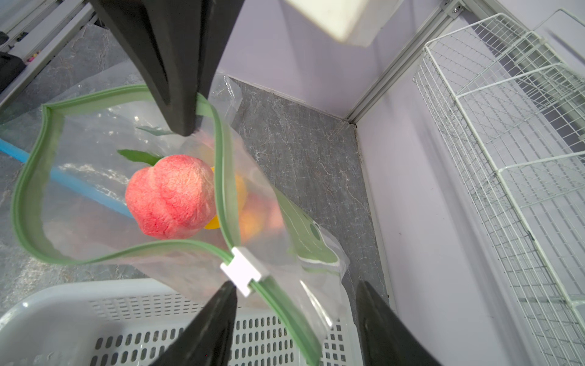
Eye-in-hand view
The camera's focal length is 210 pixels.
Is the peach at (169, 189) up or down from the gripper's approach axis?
up

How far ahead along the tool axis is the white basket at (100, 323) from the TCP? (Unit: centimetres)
7.7 cm

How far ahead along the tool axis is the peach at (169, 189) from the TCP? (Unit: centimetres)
2.7 cm

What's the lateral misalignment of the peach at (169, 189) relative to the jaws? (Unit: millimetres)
left 64 mm

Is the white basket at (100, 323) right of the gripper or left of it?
left

